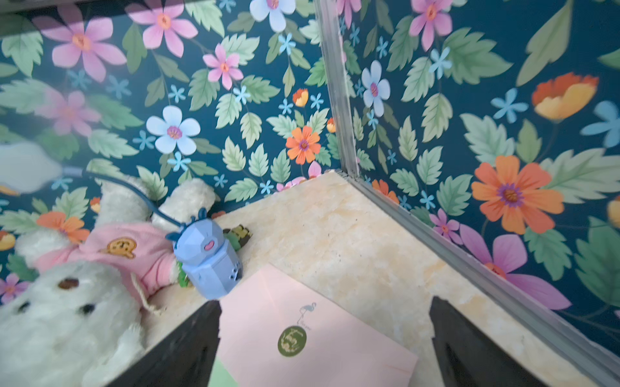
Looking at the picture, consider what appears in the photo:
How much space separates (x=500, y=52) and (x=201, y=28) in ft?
1.517

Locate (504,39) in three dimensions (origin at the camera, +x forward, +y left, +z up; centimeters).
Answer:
(22.0, -18.8, 14.2)

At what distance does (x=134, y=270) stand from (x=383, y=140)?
0.454 m

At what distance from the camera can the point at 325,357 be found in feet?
0.694

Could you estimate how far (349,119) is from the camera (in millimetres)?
527

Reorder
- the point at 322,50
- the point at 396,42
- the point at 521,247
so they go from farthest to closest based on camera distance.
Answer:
1. the point at 322,50
2. the point at 396,42
3. the point at 521,247

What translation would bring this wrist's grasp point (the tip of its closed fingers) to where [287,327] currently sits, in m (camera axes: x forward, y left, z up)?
(0.148, 0.036, -0.095)

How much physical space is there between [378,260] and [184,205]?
1.145 ft

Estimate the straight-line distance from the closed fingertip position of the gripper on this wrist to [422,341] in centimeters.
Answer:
17.0

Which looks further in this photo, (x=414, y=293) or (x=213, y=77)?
(x=213, y=77)

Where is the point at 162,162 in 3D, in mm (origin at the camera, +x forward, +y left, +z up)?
(443, 321, 51)

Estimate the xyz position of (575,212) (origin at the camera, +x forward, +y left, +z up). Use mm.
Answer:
(212, -251, -22)

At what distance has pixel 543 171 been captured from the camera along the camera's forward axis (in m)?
0.225

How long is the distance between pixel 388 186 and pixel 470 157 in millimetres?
186

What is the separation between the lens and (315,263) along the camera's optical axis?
314mm

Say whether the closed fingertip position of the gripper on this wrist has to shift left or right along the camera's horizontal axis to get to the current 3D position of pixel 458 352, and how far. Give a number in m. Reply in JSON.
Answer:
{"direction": "right", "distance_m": 0.046}

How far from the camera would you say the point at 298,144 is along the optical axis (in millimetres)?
542

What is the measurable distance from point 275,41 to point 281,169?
258 millimetres

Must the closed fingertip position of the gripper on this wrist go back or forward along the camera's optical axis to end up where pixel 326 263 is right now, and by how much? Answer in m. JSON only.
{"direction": "forward", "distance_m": 0.215}

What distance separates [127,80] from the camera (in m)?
0.382

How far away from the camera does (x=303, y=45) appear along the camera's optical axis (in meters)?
0.473

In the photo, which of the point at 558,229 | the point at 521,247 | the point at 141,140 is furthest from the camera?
the point at 141,140

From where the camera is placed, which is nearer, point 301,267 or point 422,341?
point 422,341

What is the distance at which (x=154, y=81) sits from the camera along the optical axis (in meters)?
0.397

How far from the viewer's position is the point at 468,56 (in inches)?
10.07

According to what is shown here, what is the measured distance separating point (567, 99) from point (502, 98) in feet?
0.172
